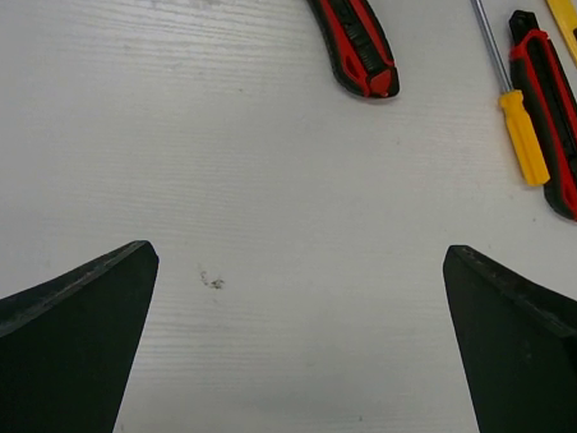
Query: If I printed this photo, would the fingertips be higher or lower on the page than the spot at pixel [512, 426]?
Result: Higher
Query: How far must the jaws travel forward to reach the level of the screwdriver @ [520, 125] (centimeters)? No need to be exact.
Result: Approximately 18 cm
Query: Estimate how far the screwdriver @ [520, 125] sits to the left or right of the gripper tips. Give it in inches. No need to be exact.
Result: Right: 6 in
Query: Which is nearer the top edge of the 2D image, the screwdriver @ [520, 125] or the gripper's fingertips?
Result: The screwdriver @ [520, 125]
